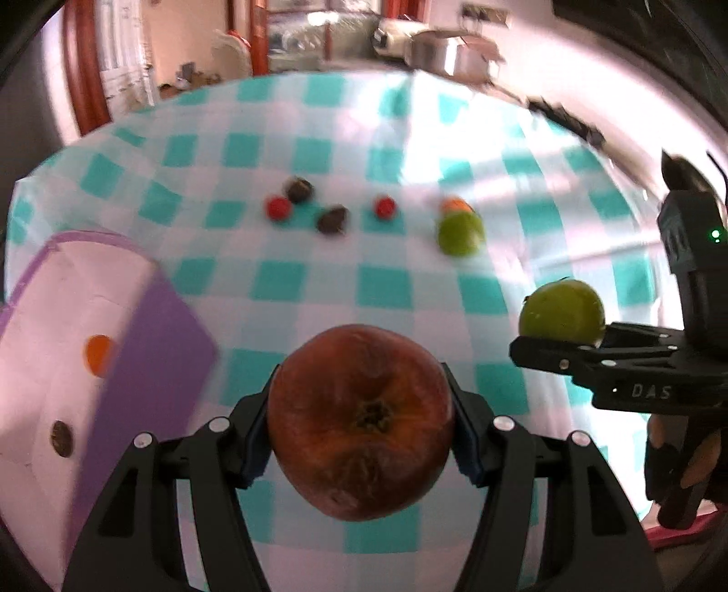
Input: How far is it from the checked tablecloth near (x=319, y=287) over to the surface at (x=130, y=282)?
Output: 18.8 centimetres
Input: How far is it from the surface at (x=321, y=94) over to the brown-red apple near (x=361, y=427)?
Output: 44.5 centimetres
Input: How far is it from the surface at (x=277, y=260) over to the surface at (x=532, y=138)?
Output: 45.6 centimetres
